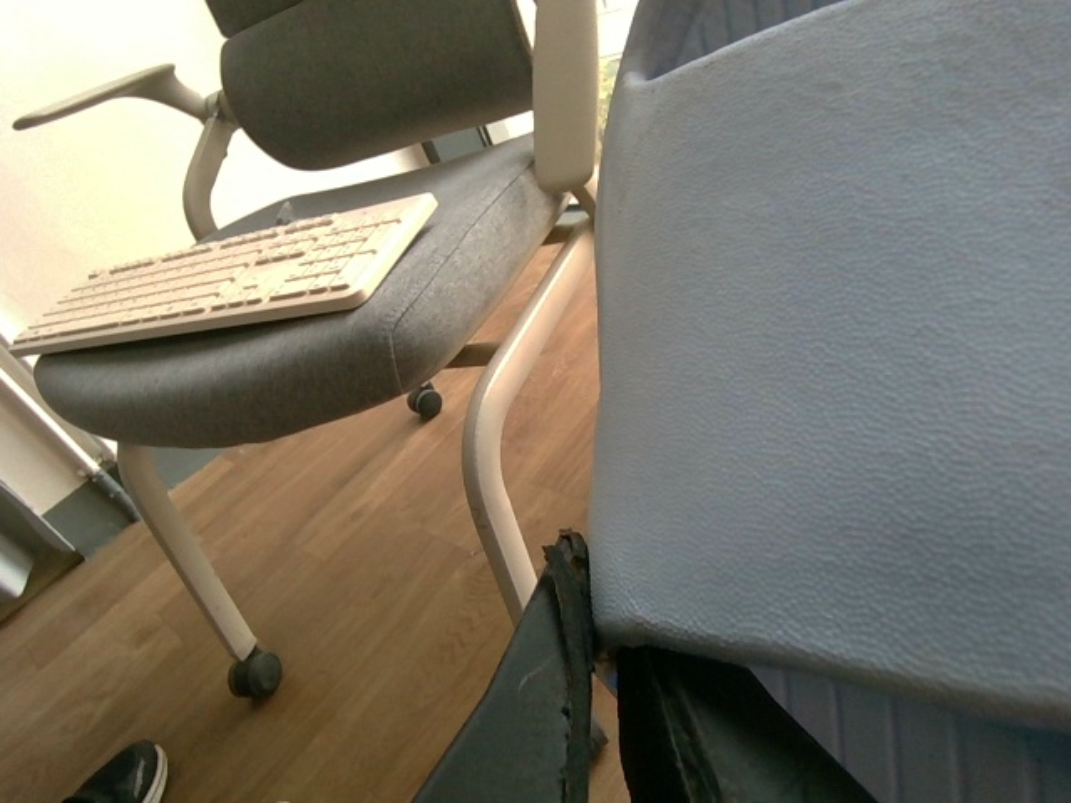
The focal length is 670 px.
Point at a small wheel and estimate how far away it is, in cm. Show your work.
Pixel: (255, 678)
Edges: (241, 661), (272, 692)
Size in the image = √((272 - 241)² + (692 - 661)²) = 44 px
Real size ≈ 5.5 cm
Distance = focal length × real size / size in the image = 670 × 5.5 / 44 = 83.8 cm
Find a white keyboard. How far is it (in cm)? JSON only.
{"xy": [210, 300], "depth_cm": 51.4}
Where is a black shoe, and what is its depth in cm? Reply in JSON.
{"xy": [136, 777], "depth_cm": 75.2}
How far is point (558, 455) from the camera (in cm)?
101.4
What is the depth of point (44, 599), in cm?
127.7
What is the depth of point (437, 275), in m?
0.472
